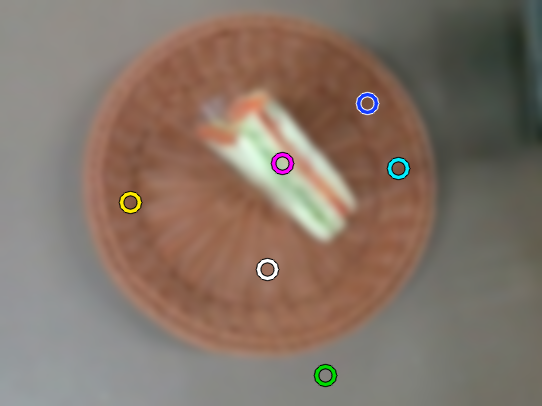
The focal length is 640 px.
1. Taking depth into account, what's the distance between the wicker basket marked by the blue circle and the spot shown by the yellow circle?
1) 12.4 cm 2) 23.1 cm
2
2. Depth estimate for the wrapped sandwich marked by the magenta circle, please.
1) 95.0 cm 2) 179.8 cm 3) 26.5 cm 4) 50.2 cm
4
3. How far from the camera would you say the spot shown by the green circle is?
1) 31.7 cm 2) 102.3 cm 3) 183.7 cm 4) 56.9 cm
4
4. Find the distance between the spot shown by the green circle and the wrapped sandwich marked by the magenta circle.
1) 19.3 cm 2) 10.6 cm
1
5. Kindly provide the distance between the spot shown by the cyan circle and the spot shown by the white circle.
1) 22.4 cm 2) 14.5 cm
2
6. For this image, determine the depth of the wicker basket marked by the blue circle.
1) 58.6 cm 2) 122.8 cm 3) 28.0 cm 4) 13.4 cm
1
